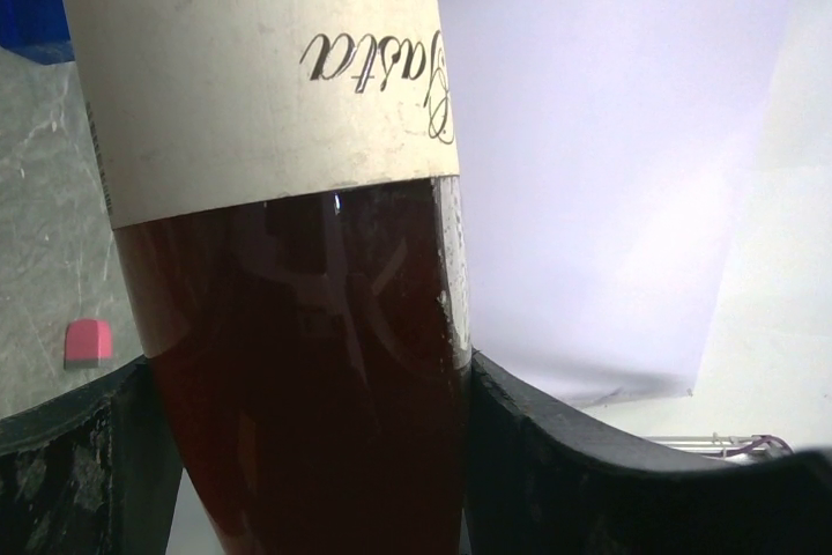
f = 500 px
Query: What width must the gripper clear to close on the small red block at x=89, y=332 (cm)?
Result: Approx. 4.8 cm
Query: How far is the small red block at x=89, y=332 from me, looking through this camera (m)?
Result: Approx. 0.521 m
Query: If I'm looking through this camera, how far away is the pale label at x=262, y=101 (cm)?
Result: Approx. 7.1 cm
